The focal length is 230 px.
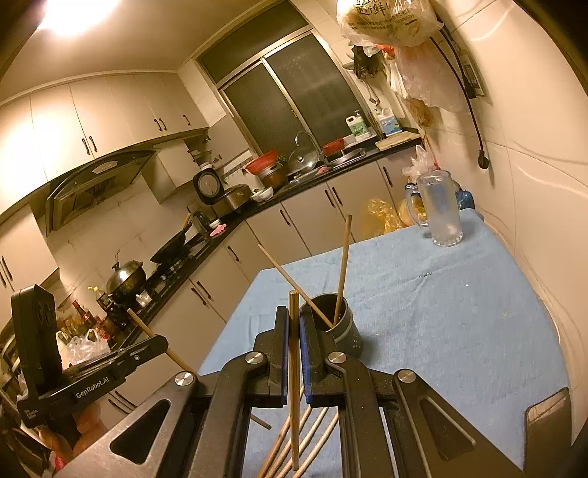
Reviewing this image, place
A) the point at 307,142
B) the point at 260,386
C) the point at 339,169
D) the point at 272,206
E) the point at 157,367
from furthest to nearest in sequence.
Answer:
the point at 307,142 → the point at 272,206 → the point at 339,169 → the point at 157,367 → the point at 260,386

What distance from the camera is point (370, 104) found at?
141.2 centimetres

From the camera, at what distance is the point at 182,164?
161.4cm

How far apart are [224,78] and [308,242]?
5.969ft

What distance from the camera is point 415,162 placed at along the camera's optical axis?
97.7 cm

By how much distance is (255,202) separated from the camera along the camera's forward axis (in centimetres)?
182.4

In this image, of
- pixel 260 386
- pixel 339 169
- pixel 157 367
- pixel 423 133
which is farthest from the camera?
pixel 339 169

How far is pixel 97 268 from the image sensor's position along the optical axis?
42.89 inches

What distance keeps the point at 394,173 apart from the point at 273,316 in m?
1.194

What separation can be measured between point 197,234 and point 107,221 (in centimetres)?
87.2

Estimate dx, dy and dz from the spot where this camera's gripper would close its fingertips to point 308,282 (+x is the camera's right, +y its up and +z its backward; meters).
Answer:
(0.047, -0.036, -0.449)

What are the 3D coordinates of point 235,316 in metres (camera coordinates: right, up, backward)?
(-0.153, -0.174, -0.609)

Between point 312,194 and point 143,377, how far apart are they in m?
1.478

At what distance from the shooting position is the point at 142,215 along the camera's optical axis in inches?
59.01

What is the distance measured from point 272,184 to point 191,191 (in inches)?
32.21

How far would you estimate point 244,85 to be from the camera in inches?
66.22

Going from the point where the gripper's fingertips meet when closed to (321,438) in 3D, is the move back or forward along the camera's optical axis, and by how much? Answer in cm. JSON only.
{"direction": "forward", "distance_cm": 9.5}

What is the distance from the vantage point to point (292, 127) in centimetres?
183.0

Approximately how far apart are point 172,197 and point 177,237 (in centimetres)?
65.8

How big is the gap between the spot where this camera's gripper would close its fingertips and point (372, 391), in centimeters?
7.5

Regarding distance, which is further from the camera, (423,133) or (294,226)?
(294,226)

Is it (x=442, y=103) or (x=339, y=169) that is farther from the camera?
(x=339, y=169)

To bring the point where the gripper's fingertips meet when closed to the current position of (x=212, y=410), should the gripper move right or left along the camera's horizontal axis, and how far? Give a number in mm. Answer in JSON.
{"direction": "left", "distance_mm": 24}

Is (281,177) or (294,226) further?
(281,177)

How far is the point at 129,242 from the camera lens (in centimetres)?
135.3

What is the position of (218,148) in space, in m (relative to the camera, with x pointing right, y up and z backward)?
(-0.716, 1.063, -2.010)

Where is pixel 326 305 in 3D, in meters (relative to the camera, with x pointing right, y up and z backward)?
(0.056, -0.078, -0.339)
